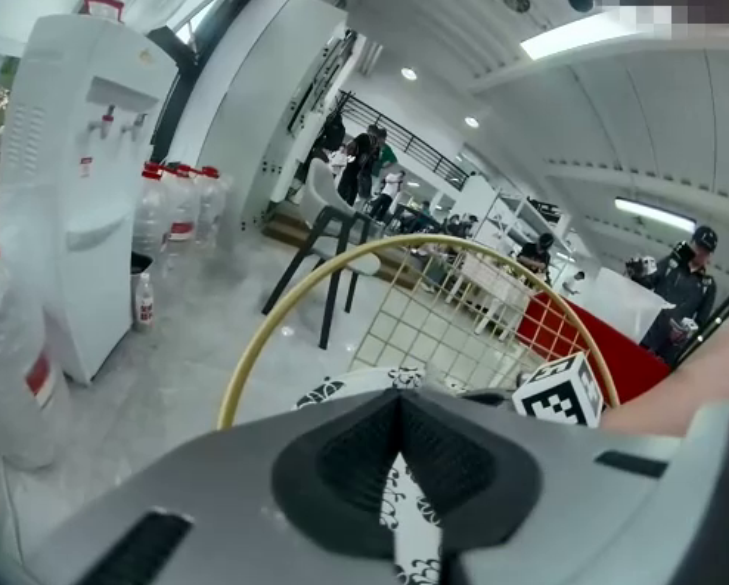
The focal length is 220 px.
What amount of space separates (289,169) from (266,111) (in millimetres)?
1122

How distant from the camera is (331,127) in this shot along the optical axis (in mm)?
2713

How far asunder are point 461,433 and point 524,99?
366.4 cm

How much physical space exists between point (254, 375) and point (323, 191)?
91.3 cm

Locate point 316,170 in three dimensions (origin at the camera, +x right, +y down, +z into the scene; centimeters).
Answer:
(-24.2, -57.7, 99.3)

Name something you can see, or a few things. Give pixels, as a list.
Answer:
- white water dispenser (77, 183)

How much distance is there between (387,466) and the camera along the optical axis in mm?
96

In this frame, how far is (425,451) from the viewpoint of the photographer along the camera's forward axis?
83 millimetres

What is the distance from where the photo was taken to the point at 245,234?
5.635 ft

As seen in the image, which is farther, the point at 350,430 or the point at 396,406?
the point at 396,406

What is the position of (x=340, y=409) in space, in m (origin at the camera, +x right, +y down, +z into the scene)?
(-0.011, 0.047, 0.086)

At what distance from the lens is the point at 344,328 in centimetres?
134.9

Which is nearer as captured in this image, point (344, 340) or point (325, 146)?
point (344, 340)

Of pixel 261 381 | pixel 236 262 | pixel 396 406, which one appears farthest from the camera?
pixel 236 262

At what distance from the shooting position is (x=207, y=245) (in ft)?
4.409

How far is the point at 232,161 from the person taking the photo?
1.262m

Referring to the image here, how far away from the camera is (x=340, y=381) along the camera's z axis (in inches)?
10.74

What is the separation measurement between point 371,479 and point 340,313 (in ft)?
4.612
